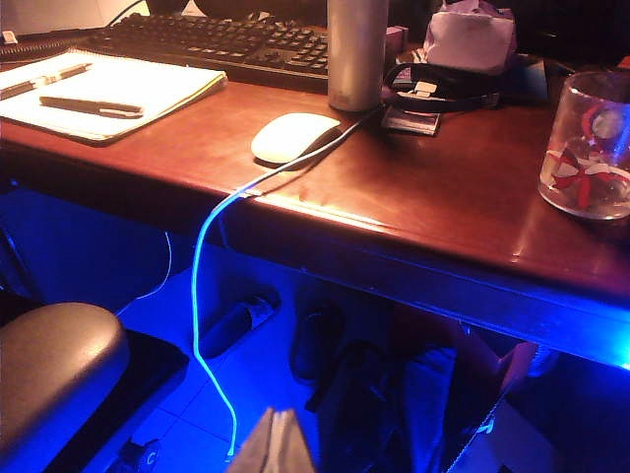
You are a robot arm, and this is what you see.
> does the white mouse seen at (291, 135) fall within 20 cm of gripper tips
no
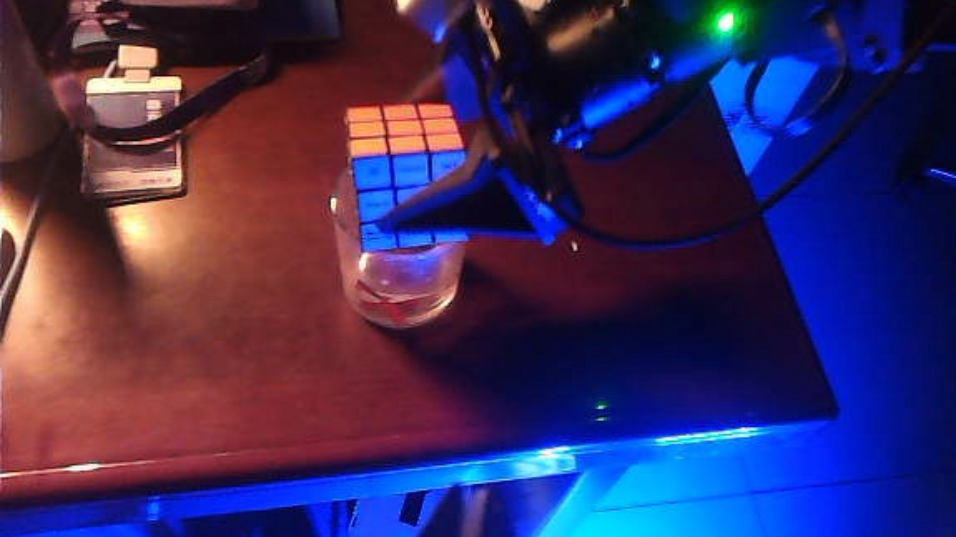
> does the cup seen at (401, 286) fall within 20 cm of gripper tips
no
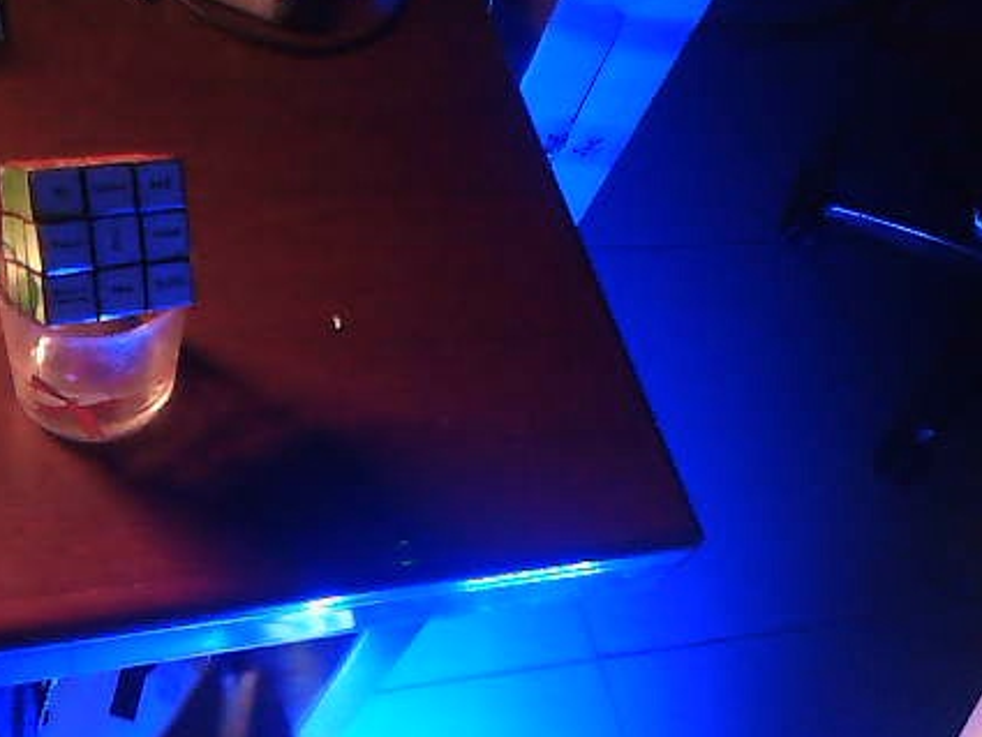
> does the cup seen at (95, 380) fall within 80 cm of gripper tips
yes
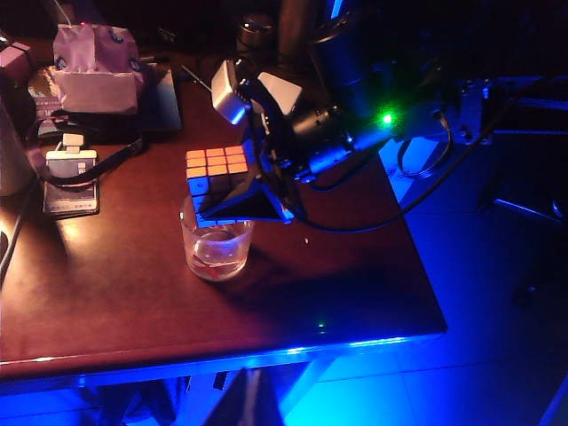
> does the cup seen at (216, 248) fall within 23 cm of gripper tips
no
